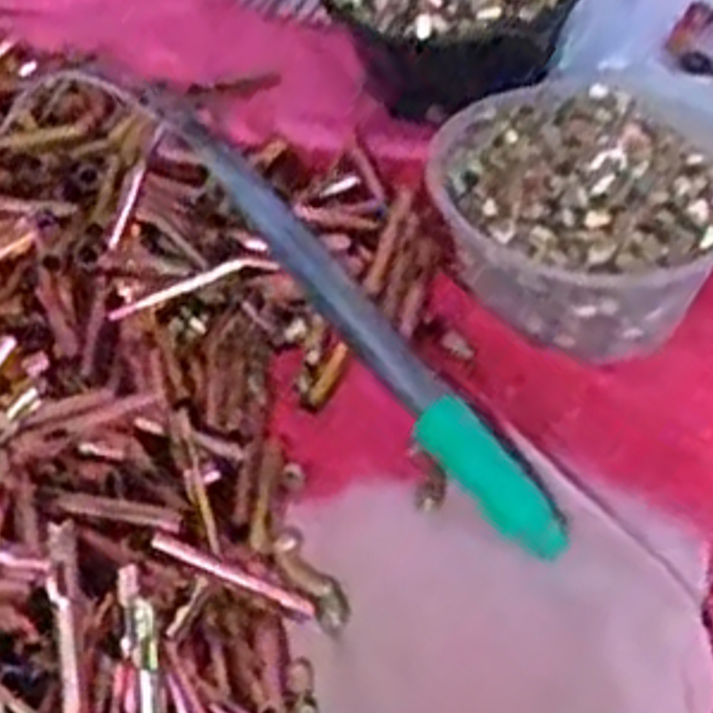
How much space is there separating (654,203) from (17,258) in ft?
1.039

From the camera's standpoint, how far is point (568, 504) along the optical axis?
678 millimetres

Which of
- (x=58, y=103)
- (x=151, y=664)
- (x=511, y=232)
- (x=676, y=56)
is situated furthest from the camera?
(x=676, y=56)

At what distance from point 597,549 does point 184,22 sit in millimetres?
599

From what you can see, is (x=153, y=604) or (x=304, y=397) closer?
(x=153, y=604)

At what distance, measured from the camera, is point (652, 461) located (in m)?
0.817

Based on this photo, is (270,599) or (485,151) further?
(485,151)

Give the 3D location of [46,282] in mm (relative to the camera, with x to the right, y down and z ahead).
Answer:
(-157, -37, 743)

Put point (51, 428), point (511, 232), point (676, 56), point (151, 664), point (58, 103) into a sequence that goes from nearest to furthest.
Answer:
point (151, 664)
point (51, 428)
point (511, 232)
point (58, 103)
point (676, 56)

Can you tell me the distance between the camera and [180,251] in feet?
2.596

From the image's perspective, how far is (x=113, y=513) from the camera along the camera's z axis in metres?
0.622

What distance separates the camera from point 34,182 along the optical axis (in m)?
0.777

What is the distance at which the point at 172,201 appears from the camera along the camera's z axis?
802mm

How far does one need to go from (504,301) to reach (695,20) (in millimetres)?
281

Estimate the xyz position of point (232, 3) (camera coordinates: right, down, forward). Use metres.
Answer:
(-0.089, -0.252, 1.072)

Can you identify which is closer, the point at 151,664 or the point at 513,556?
the point at 151,664

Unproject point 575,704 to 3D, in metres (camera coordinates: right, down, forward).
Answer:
(0.094, 0.149, 0.628)

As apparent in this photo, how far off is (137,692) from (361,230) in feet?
1.139

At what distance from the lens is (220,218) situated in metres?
0.791

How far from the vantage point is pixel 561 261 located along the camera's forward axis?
0.721m

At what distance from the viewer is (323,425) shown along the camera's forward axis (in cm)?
77.4

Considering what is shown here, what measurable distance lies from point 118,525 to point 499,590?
6.89 inches

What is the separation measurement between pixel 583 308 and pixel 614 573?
0.153 metres
